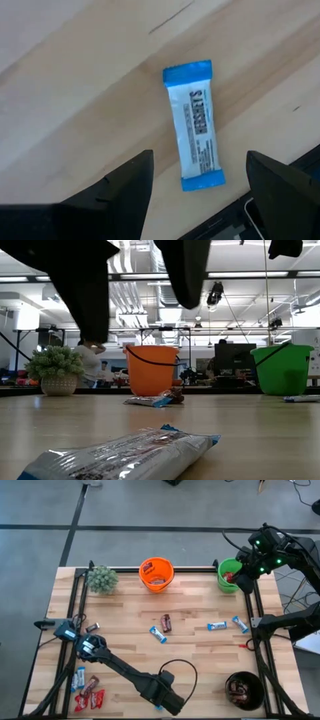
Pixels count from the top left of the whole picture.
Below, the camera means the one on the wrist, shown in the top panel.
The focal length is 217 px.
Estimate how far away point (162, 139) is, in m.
0.164
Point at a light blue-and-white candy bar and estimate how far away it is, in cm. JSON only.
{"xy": [196, 126], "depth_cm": 15.2}
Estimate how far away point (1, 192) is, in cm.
15.9
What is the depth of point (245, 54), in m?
0.153
